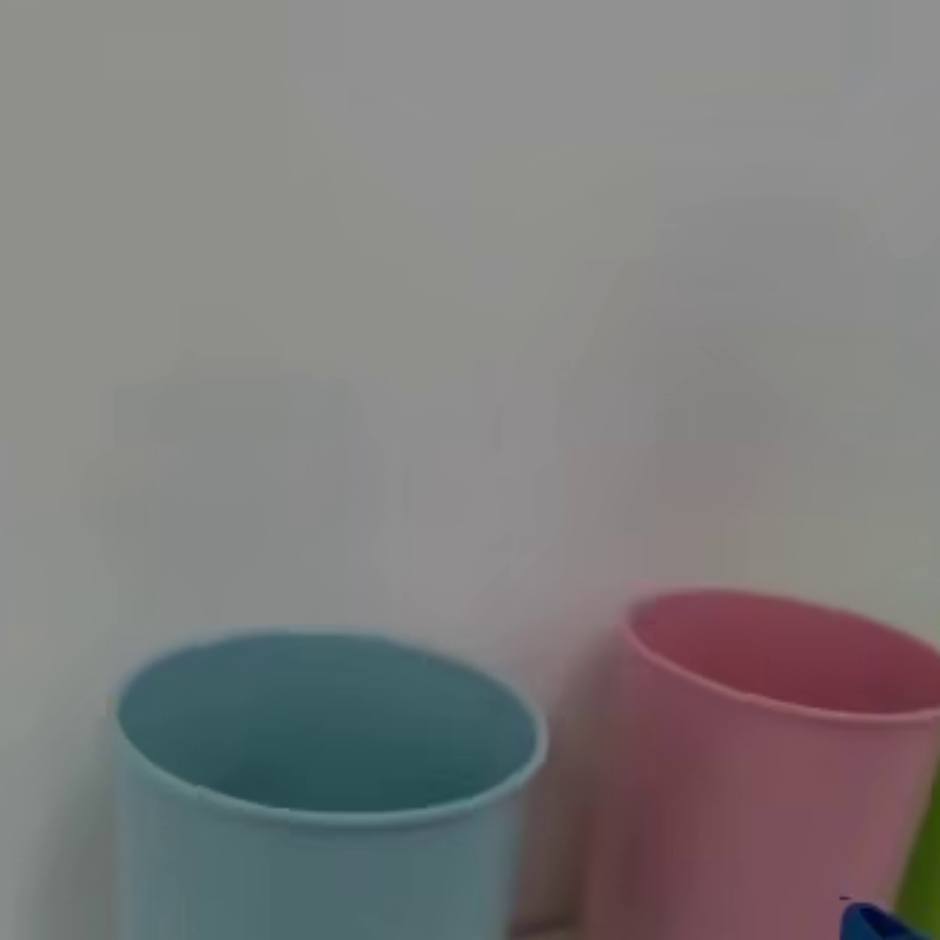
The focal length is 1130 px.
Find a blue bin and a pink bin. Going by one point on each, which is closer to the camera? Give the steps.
Blue bin: at (313, 895), depth ≈ 36.4 cm
Pink bin: at (740, 786), depth ≈ 49.6 cm
Comparison: 36.4 < 49.6
Closer: blue bin
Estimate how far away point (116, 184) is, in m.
0.43
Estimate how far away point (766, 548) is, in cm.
64.3
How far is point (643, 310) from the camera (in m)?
0.55
